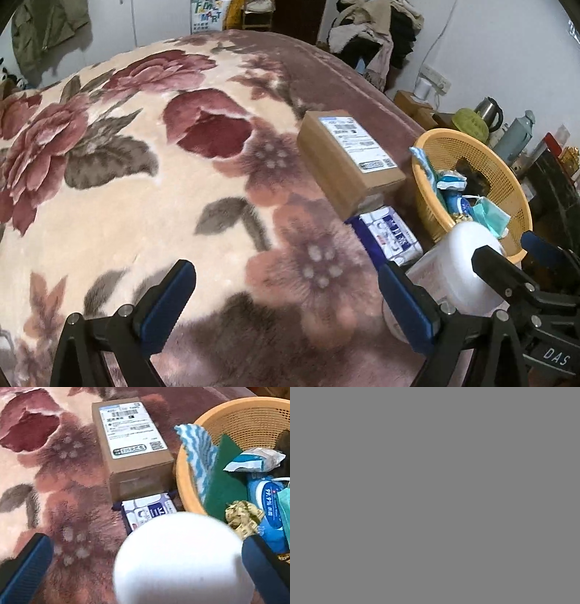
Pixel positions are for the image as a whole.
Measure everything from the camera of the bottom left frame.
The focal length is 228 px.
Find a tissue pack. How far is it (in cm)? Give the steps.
Position in the image: (147, 512)
Edge pixels: (125, 518), (170, 498)
Apparent size = √((170 - 125)² + (518 - 498)²) = 49 px
Real size ≈ 6.8 cm
Depth = focal length · real size / apparent size = 228 · 6.8 / 49 = 31.6 cm
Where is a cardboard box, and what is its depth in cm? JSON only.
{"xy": [134, 447], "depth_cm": 30.3}
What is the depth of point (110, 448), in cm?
30.1
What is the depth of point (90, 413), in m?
0.468
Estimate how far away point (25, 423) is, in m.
0.442
